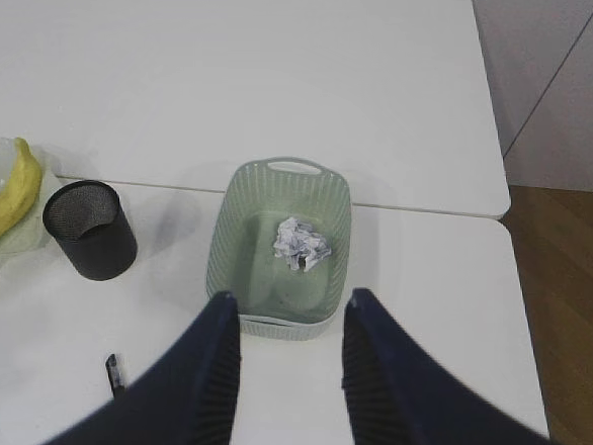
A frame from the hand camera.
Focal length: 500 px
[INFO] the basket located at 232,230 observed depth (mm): 624
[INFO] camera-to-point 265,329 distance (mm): 553
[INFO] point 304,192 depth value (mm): 660
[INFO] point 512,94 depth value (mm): 1265
